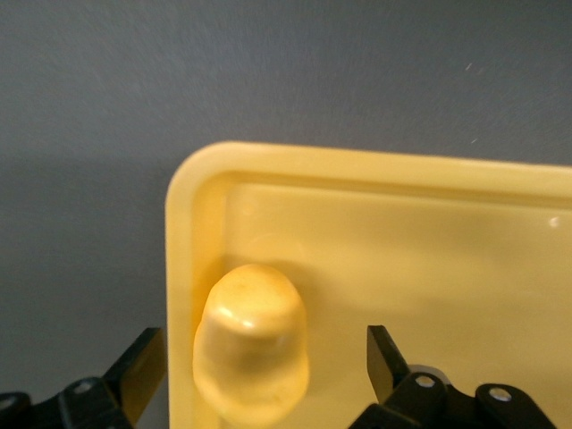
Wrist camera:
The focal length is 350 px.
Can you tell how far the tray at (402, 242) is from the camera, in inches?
7.9

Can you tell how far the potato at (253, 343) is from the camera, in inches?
6.6

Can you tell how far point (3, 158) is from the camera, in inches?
8.4

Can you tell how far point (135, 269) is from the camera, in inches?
8.7

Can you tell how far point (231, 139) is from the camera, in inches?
7.8

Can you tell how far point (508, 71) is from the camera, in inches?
7.1

